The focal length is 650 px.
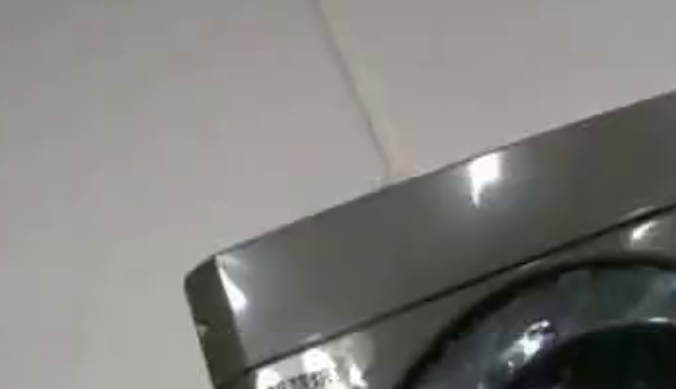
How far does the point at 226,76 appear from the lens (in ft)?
5.842

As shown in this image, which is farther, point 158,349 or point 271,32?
point 271,32

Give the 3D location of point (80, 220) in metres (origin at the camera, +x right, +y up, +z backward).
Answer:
(-0.616, -0.068, -1.597)

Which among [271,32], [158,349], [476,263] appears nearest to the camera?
[476,263]

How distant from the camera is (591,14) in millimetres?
1835

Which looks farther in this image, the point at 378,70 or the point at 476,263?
the point at 378,70

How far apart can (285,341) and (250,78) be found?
1.234 meters

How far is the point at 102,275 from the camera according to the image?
1.525 metres

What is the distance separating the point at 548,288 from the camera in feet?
2.024

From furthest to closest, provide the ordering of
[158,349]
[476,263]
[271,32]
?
[271,32] → [158,349] → [476,263]

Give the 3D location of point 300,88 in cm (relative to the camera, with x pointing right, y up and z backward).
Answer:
(-9.3, 27.6, -175.4)

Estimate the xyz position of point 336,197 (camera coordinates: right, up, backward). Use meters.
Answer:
(-0.001, -0.010, -1.596)

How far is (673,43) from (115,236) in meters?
1.567

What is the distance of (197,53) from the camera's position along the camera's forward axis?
182.0 centimetres

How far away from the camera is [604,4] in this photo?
1.848 meters

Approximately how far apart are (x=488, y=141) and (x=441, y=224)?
1030 millimetres

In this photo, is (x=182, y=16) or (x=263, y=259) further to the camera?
(x=182, y=16)

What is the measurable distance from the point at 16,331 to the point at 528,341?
1271 millimetres

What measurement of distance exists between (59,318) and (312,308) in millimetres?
1041

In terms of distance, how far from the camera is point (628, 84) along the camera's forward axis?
5.640 ft

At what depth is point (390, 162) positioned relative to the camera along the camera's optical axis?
1635 millimetres

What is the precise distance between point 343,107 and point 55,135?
0.739 metres

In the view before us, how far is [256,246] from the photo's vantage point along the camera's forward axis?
68.7 cm
